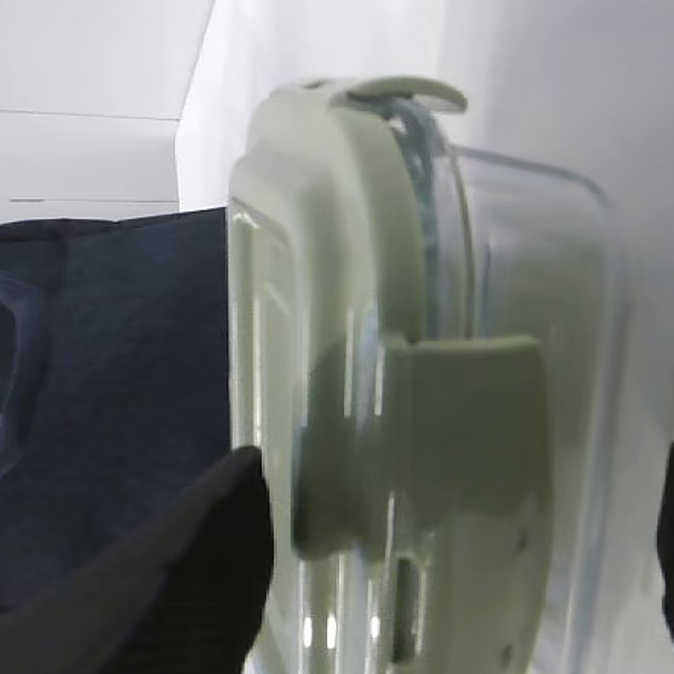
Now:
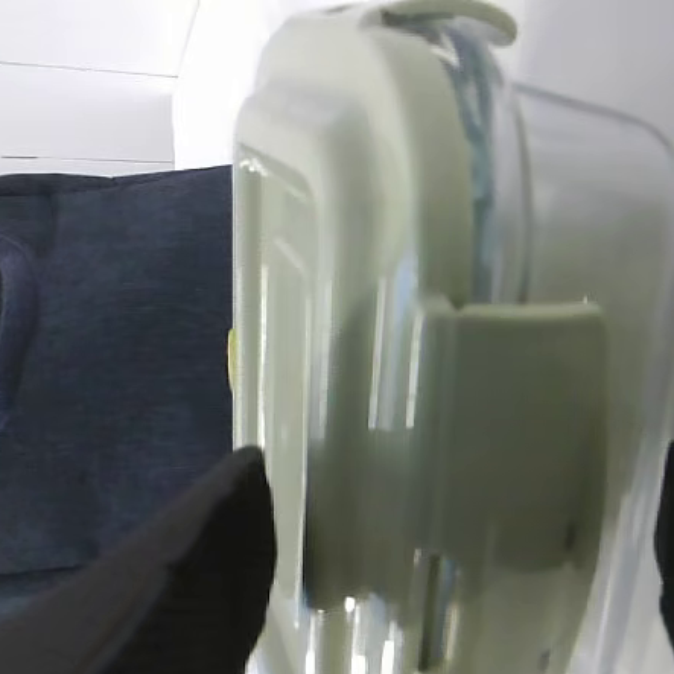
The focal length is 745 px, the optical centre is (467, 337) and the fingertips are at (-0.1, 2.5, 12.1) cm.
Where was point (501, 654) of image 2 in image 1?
[468, 648]
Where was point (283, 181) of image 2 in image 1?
[270, 234]
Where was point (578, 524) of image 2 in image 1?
[530, 528]
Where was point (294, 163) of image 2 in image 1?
[278, 219]
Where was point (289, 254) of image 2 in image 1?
[276, 297]
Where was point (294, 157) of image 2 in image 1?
[277, 214]
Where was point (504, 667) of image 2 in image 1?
[471, 660]
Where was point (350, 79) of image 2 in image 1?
[320, 151]
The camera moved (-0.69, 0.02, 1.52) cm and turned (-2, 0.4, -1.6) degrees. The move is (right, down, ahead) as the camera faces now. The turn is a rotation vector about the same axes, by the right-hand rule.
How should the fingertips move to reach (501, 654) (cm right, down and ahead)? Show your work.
Same point in image 1: (468, 648)
Lens distortion: small
Without the rotation = (468, 648) rotated by (2, -0.4, 1.6) degrees = (455, 618)
Disparity in x = 455 - 501 = -46 px
Pixels from centre = 455 - 467 = -12 px
Depth = (focal length · move right - pixels from centre · move ahead) / disparity = (745 · (-0.69) - (-12) · 1.52) / (-46) = (-514.05 - (-18.24)) / (-46) = -495.81 / (-46) = 10.8 cm
Right of the camera = (x - centre x) · depth / focal length = (501 - 467) · 10.8 / 745 = 0.5 cm
Down from the camera = (y - centre y) · depth / focal length = (654 - 337) · 10.8 / 745 = 4.6 cm
Offset = (right, down, depth) - fingertips = (0.5, 4.6, 10.8) - (-0.1, 2.5, 12.1) = (0.6, 2.1, -1.3) cm
Between the fingers? maybe
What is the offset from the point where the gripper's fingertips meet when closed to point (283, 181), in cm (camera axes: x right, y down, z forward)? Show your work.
Same point in image 1: (270, 234)
Lens distortion: small, but the shift is too small to rely on once the turn is undone
Estimated depth ≈ 12.8 cm
Right of the camera = (x - centre x) · depth / focal length = (283 - 467) · 12.8 / 745 = -3.2 cm
Down from the camera = (y - centre y) · depth / focal length = (181 - 337) · 12.8 / 745 = -2.7 cm
Offset = (right, down, depth) - fingertips = (-3.2, -2.7, 12.8) - (-0.1, 2.5, 12.1) = (-3.1, -5.2, 0.7) cm
Between the fingers? no
